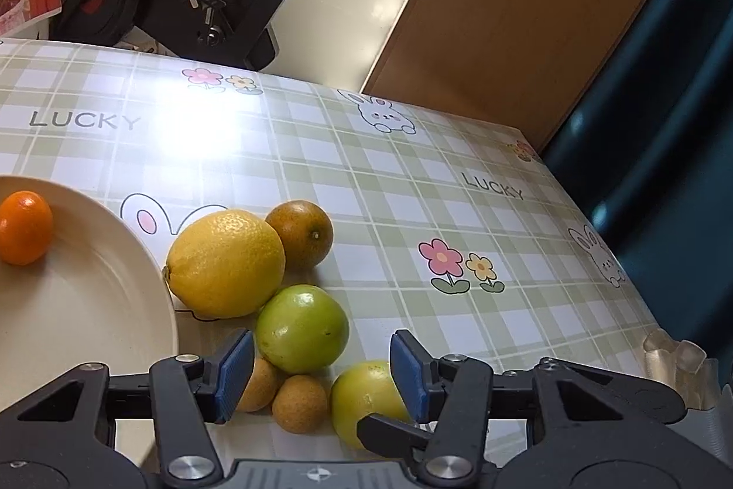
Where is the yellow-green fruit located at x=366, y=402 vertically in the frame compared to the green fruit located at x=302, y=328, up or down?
Down.
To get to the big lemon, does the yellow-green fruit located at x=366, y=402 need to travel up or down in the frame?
Up.
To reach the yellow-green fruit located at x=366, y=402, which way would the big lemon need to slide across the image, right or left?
Right.
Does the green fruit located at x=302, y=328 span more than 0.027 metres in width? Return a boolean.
True
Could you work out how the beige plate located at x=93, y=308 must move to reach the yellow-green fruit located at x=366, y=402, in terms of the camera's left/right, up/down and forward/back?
Right: 0.136 metres, then down: 0.039 metres, then back: 0.009 metres.
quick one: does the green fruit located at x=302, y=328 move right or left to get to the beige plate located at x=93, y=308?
Left.
